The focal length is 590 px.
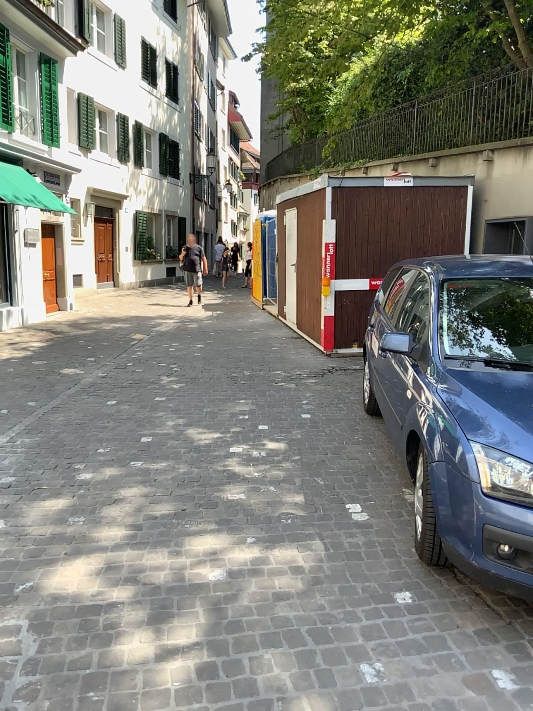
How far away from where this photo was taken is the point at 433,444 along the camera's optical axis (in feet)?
8.38

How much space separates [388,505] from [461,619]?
1108mm

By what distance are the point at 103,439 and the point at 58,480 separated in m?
0.88

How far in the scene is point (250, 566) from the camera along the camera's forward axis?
287cm

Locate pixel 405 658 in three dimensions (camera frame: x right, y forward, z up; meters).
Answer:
(0.52, 2.25, -1.16)

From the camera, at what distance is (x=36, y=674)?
216 centimetres

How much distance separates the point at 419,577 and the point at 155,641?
124 centimetres

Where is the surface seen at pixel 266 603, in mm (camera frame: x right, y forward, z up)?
(-5, 2580, -1088)

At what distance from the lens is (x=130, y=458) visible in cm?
441

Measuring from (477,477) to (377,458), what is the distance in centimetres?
201

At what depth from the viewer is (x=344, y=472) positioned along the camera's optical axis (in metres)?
4.09

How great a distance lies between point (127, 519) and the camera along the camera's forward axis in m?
3.39

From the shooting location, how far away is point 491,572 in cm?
235

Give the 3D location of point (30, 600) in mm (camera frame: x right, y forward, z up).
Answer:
(-1051, 2621, -1093)

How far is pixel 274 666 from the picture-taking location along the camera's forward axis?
2201mm

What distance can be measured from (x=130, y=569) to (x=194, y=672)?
31.2 inches

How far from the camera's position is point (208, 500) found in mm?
3658
